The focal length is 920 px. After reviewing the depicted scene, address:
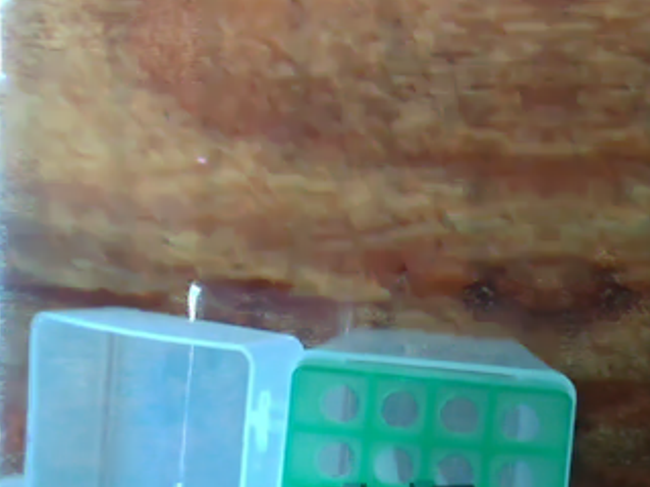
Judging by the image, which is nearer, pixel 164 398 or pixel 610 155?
pixel 610 155

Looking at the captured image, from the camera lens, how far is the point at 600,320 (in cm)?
39.0

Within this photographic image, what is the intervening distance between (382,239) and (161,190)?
99mm

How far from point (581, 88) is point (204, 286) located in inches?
7.30

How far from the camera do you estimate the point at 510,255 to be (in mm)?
394

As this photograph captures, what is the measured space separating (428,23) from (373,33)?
0.080ft

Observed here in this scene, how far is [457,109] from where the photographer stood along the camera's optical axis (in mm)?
396

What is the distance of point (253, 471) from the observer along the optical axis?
1.339 feet

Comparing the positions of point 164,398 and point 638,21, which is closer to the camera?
point 638,21

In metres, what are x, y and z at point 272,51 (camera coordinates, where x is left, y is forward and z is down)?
(0.023, 0.405, -0.084)

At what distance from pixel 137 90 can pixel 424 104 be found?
0.414ft

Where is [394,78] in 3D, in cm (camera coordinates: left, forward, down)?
(-3.0, 39.9, -7.2)

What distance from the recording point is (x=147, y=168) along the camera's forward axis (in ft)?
1.35

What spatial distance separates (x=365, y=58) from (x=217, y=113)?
2.73 inches

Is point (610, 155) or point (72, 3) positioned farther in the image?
point (72, 3)

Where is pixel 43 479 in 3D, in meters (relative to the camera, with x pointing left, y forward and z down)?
(0.124, 0.422, 0.105)

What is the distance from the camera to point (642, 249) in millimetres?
387

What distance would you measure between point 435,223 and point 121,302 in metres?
0.14

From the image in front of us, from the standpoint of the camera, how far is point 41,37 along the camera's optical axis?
41.8 centimetres

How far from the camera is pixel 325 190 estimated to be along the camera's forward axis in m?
0.40

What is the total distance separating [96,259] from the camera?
0.42 m
